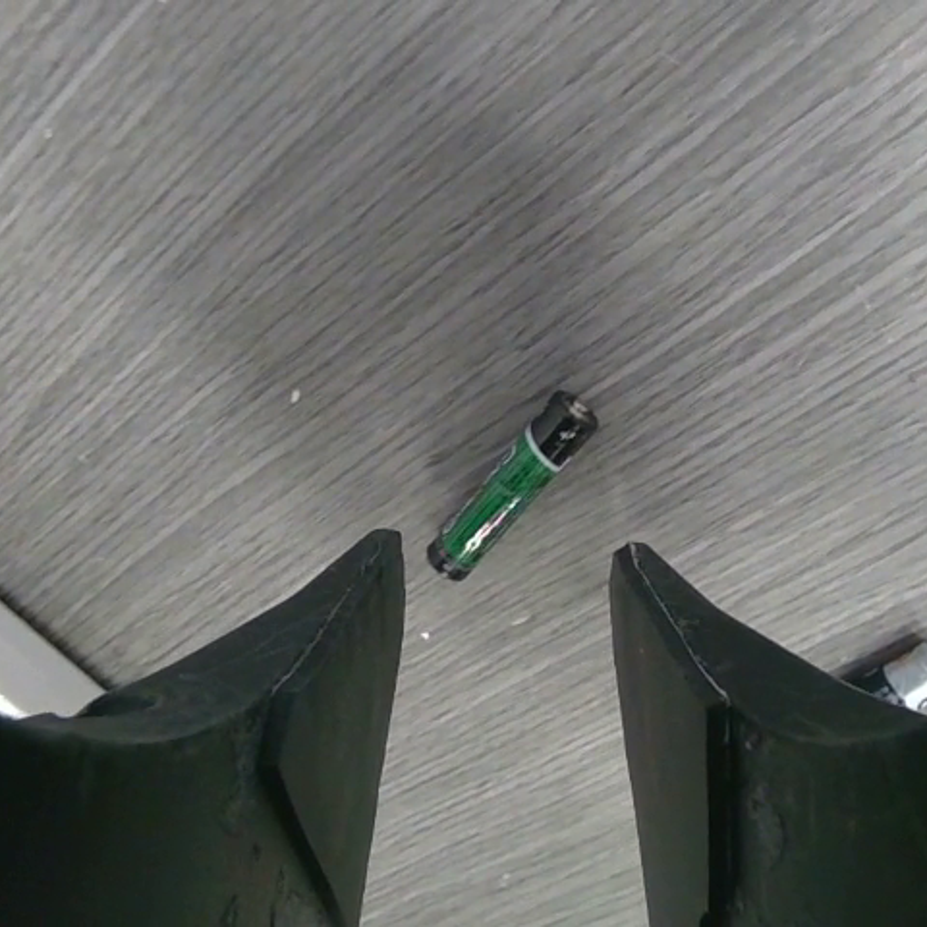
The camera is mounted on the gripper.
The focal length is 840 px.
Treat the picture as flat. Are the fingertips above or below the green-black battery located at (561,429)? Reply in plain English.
The fingertips appear below the green-black battery located at (561,429) in the picture.
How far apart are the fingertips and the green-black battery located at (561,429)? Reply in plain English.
About 0.025 meters from the green-black battery located at (561,429).
